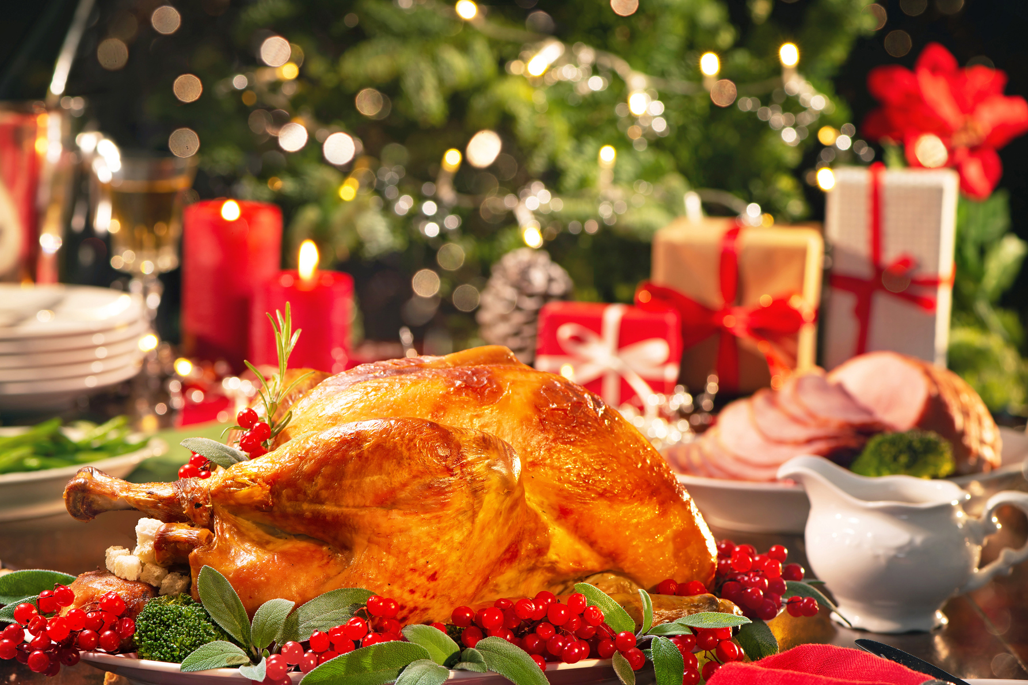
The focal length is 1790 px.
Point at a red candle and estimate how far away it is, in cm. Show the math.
Position in the image: (225, 274)
Opposite edges: (208, 359), (239, 201)
Size in pixels = √((239 − 208)² + (359 − 201)²) = 161 px
Actual size ≈ 15.2 cm
Distance from the camera = focal length × actual size / size in pixels = 1790 × 15.2 / 161 = 169.0 cm
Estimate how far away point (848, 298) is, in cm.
166.7
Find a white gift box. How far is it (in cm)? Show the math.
Position in the image: (888, 262)
Opposite edges: (882, 348), (898, 170)
Size in pixels = √((898 − 882)² + (348 − 170)²) = 179 px
Actual size ≈ 16.5 cm
Distance from the camera = focal length × actual size / size in pixels = 1790 × 16.5 / 179 = 165.0 cm
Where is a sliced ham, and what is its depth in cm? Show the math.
Position in the image: (924, 404)
Opposite edges: (847, 361), (1001, 448)
Size in pixels = √((1001 − 847)² + (448 − 361)²) = 177 px
Actual size ≈ 13.5 cm
Distance from the camera = focal length × actual size / size in pixels = 1790 × 13.5 / 177 = 136.5 cm
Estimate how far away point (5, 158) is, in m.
1.673
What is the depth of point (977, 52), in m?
2.072
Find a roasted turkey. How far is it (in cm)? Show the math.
Position in the image: (431, 495)
Opposite edges: (69, 504), (684, 490)
Size in pixels = √((684 − 69)² + (504 − 490)²) = 615 px
Actual size ≈ 35.6 cm
Distance from the camera = focal length × actual size / size in pixels = 1790 × 35.6 / 615 = 103.6 cm
